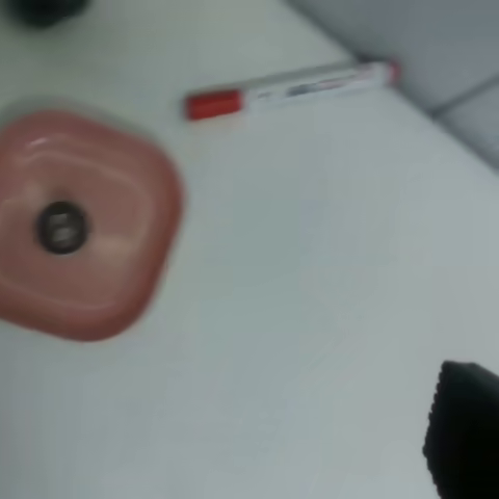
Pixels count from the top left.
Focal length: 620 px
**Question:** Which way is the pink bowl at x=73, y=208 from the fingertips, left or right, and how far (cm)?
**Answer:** left: 6.1 cm

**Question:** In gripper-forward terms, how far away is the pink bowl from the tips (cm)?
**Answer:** approx. 28.0 cm

